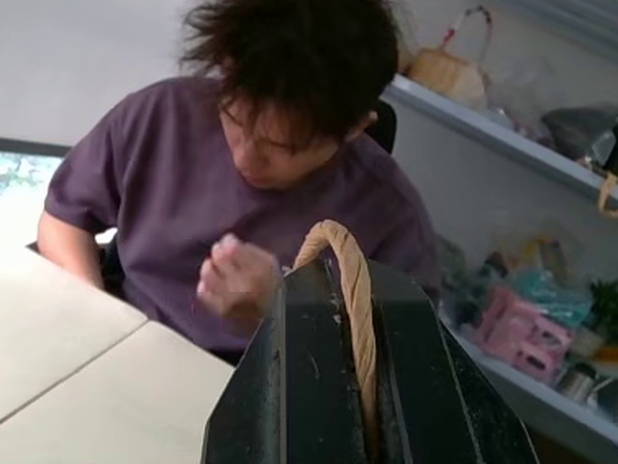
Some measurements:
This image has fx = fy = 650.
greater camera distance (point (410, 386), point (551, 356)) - Point (551, 356).
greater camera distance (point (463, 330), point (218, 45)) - Point (463, 330).
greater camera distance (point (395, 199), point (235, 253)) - Point (395, 199).
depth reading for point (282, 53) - 0.69 m.
